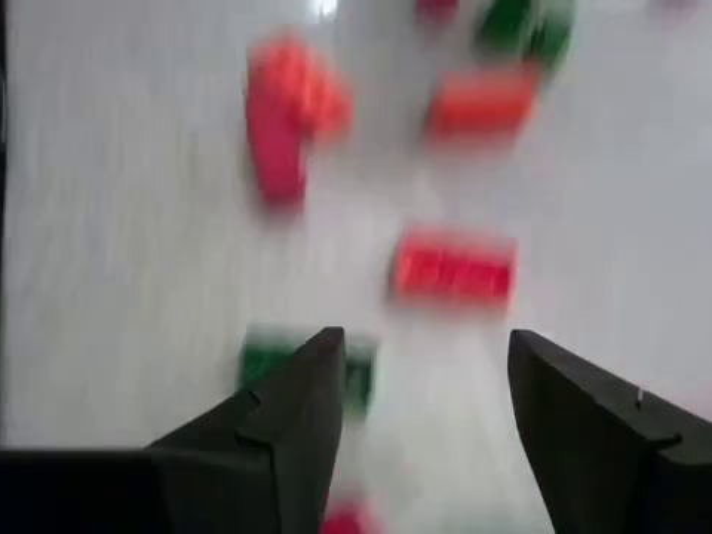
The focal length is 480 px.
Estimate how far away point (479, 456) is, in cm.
24.9
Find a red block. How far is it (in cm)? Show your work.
Pixel: (456, 266)
Edge pixels: (396, 260), (514, 273)
Apparent span = √((514 - 396)² + (273 - 260)²) = 119 px
Physical span ≈ 6.5 cm
Distance from the camera = focal length × physical span / apparent span = 480 × 6.5 / 119 = 26.2 cm
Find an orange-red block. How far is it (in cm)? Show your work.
Pixel: (482, 101)
Edge pixels: (431, 103), (533, 98)
Apparent span = √((533 - 431)² + (103 - 98)²) = 102 px
Physical span ≈ 6.4 cm
Distance from the camera = focal length × physical span / apparent span = 480 × 6.4 / 102 = 30.1 cm
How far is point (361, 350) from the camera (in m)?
0.257
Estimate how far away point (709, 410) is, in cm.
27.5
